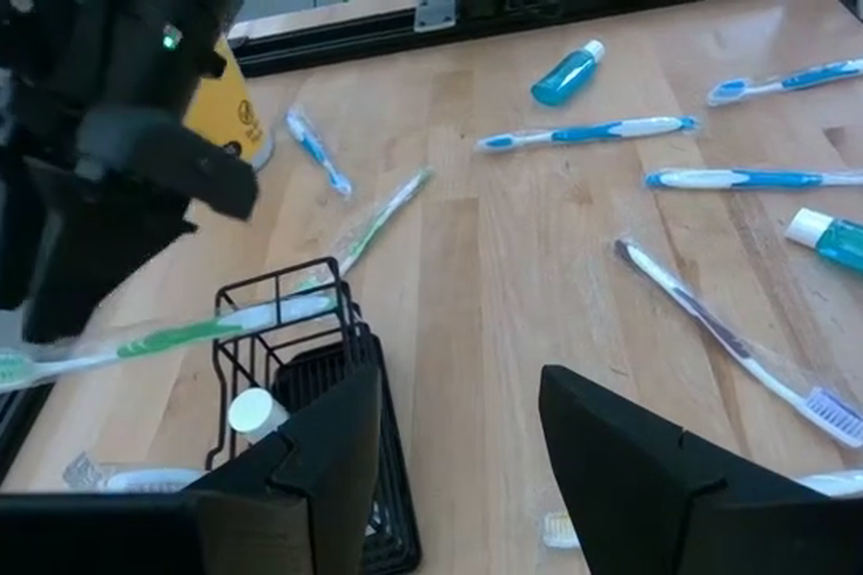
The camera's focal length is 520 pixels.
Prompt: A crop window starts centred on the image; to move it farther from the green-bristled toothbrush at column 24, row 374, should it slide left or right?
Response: Right.

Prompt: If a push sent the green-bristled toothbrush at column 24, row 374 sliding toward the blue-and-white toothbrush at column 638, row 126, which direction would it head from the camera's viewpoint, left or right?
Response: Right.

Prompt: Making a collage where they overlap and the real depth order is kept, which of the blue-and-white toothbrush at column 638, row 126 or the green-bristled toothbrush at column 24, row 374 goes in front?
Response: The green-bristled toothbrush.

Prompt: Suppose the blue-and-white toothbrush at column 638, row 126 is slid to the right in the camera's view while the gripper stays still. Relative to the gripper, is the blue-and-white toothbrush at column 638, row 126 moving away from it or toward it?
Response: Away from it.

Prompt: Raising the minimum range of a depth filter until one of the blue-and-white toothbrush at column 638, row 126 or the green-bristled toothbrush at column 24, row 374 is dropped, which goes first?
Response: The green-bristled toothbrush.

